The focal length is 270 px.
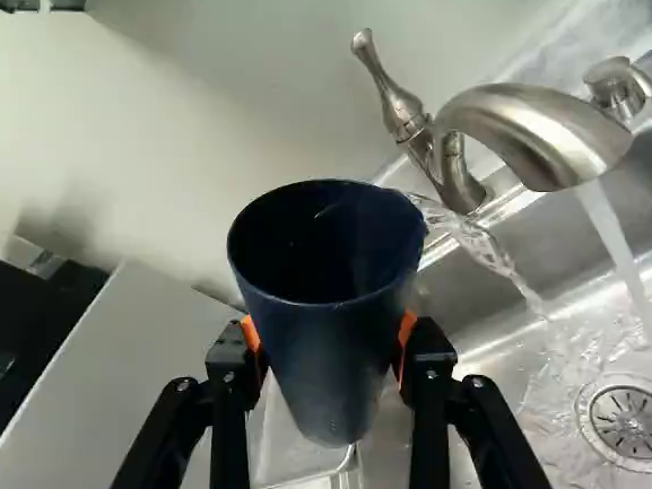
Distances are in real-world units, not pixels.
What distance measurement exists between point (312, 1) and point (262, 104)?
5.37 inches

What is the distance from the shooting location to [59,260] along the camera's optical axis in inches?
17.64

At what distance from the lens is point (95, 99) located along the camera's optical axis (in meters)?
0.39

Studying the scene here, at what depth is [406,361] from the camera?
0.13m

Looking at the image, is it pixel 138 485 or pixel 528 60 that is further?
pixel 528 60

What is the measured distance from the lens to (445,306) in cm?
45.1

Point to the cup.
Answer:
(333, 350)

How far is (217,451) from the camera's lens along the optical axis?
0.09 meters

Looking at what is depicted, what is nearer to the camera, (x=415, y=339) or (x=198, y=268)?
(x=415, y=339)

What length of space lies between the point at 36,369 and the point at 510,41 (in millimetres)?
761

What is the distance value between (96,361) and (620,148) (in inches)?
21.75

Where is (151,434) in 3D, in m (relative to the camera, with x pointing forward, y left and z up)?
(0.096, 0.065, -0.070)

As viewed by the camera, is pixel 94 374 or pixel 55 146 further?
pixel 55 146

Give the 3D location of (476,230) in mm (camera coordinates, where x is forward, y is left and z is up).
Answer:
(335, -186, 16)

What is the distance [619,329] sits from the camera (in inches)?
14.23

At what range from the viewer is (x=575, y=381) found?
1.209 ft

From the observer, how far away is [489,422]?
9.8 cm

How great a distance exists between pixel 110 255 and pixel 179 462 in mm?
609
